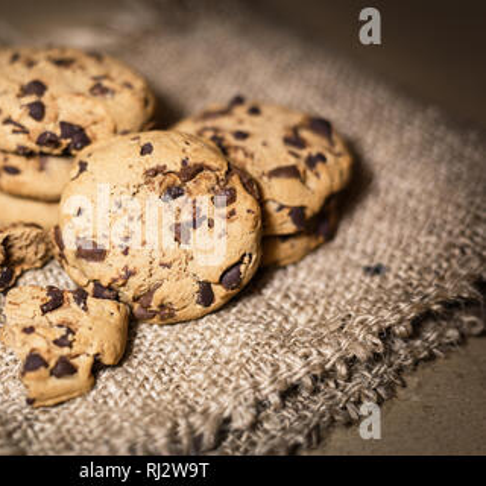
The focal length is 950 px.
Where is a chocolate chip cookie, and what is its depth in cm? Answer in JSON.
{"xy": [160, 225], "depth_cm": 29.6}
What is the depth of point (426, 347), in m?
0.314
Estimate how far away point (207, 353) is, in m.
0.301
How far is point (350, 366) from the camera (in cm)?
29.9
